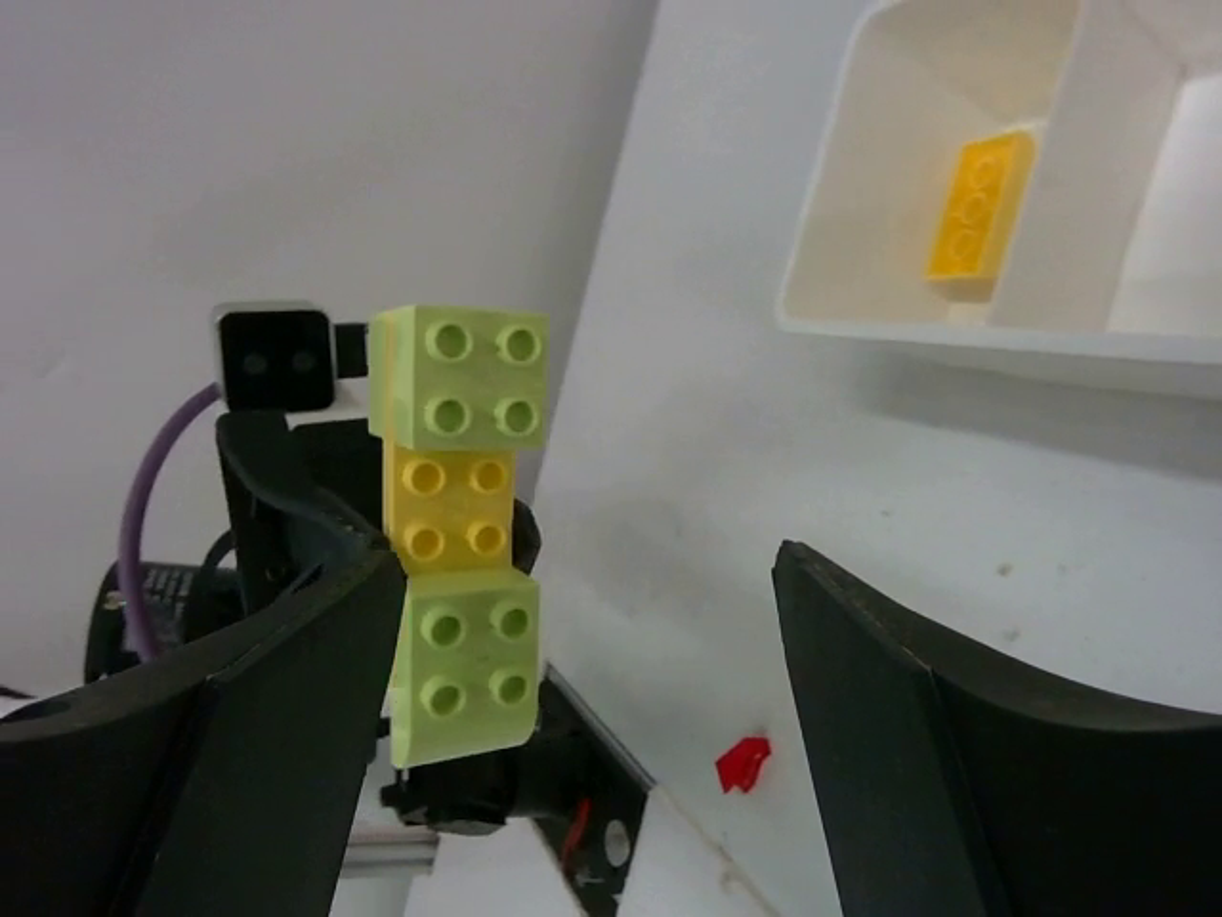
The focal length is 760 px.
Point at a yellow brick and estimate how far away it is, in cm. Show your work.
Position in the image: (990, 176)
Edge pixels: (955, 296), (1004, 135)
Apparent size = √((1004 − 955)² + (296 − 135)²) = 168 px
Actual size ≈ 7.0 cm
Distance from the camera = focal length × actual size ÷ apparent size = 760 × 7.0 ÷ 168 = 31.7 cm
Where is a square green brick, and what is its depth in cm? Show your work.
Position in the image: (455, 373)
Edge pixels: (458, 308), (458, 449)
Apparent size = 449 − 308 = 141 px
Actual size ≈ 3.2 cm
Distance from the camera = focal length × actual size ÷ apparent size = 760 × 3.2 ÷ 141 = 17.2 cm
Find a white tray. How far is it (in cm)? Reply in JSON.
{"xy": [1110, 285], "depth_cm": 28.5}
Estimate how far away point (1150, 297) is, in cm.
27.5
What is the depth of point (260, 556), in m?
0.242
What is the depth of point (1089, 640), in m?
0.276
